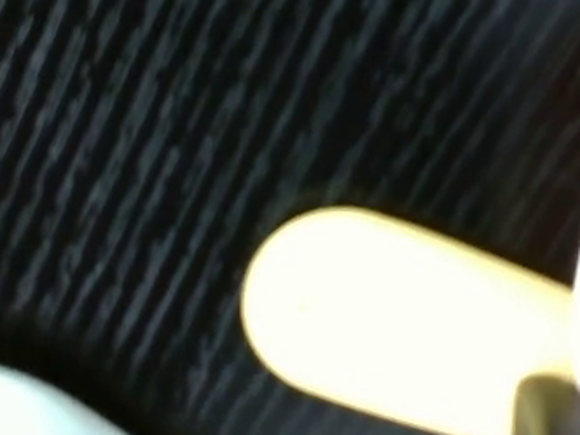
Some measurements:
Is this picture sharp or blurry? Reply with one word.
Blurry
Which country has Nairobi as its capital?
Nairobi is the capital of Kenya.
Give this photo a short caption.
Close view over a dark streaked surface
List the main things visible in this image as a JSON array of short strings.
["pale yellow object with a rounded end", "dark streaked surface", "white rounded shape in the lower left corner"]
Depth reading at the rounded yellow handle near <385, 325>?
roughly 126 millimetres
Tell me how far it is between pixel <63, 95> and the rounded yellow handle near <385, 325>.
roughly 46 millimetres
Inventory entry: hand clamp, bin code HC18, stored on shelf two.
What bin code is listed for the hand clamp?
The bin code for the hand clamp is HC18.
